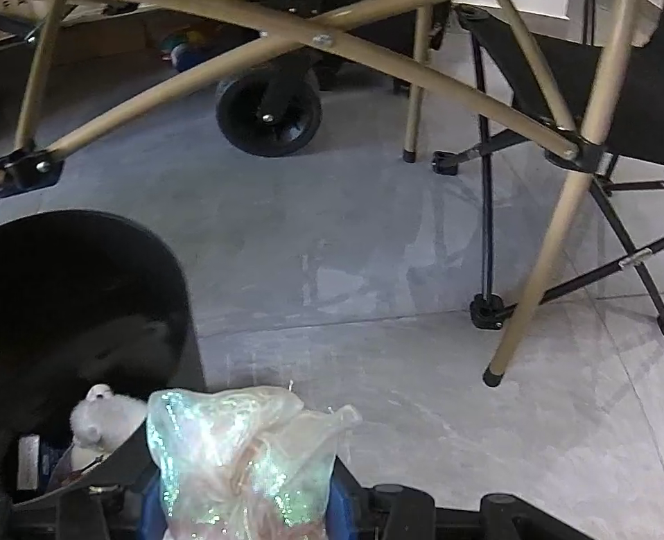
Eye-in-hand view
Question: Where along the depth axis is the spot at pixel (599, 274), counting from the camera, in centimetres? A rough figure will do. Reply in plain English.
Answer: Looking through the camera, the spot at pixel (599, 274) is about 55 cm away.

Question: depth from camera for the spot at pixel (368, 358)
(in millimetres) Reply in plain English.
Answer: Along the camera's viewing axis, the spot at pixel (368, 358) is 581 mm out.

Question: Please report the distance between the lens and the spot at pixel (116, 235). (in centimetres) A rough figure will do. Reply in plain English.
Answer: The camera is separated from the spot at pixel (116, 235) by 33 cm.

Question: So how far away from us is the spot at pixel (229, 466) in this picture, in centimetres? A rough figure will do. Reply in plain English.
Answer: The depth of the spot at pixel (229, 466) is 11 cm.

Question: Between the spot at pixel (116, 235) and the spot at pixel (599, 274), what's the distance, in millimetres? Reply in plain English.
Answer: The straight-line distance between the spot at pixel (116, 235) and the spot at pixel (599, 274) is 509 mm.

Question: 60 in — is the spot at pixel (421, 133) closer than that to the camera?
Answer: Yes

